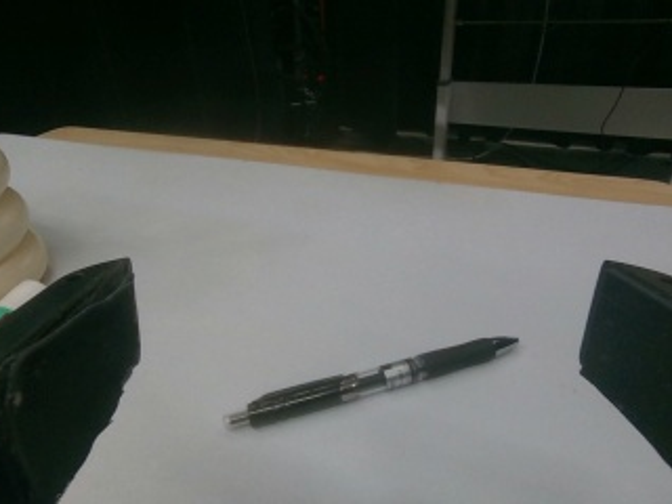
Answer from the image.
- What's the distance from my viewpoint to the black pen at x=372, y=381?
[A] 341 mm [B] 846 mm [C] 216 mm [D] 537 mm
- C
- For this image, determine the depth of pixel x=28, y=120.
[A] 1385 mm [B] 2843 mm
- A
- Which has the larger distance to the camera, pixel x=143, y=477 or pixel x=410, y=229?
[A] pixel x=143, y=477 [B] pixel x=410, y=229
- B
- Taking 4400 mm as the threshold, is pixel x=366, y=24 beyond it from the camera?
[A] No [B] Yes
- A
